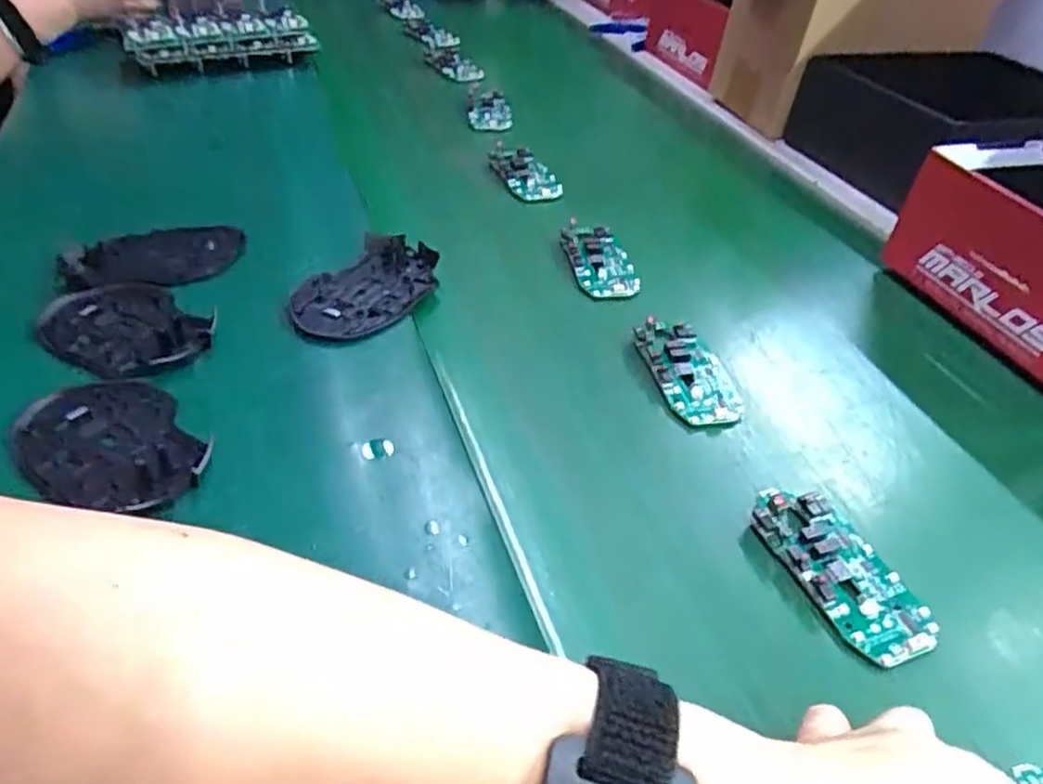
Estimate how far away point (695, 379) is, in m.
0.44
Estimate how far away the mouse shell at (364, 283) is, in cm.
48.2
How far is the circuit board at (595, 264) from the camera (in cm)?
53.5
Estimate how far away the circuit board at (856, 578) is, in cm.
34.0
